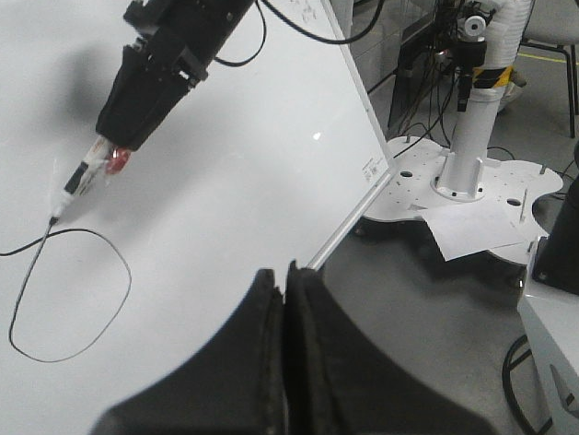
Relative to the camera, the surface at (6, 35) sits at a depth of 0.355 m.
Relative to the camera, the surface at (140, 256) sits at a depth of 0.423 m.
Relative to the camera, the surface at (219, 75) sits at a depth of 0.517 m.
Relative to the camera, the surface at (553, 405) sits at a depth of 0.483 m.
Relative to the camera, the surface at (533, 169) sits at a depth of 2.223 m.
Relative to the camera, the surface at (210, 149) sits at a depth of 0.495 m.
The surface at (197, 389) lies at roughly 0.065 m from the camera.
